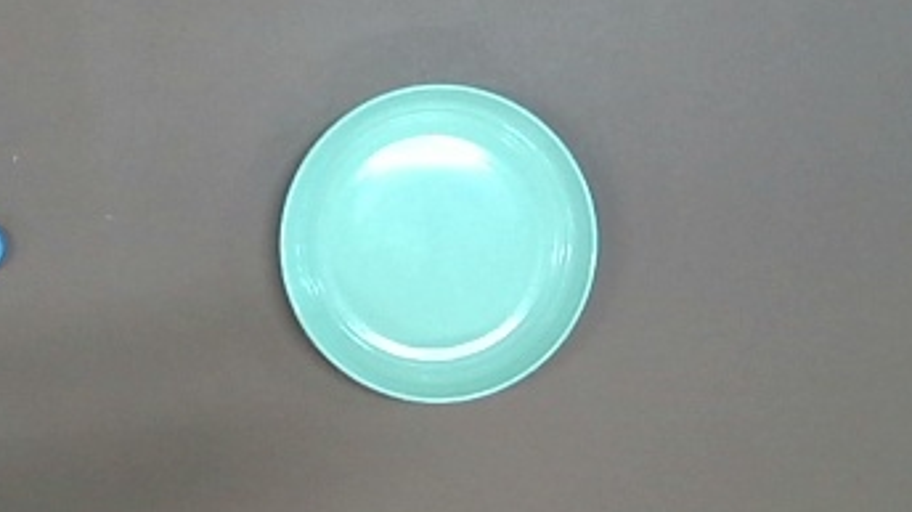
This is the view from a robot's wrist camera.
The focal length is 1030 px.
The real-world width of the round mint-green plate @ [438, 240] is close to 199 millimeters.
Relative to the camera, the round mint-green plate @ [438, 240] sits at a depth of 657 millimeters.
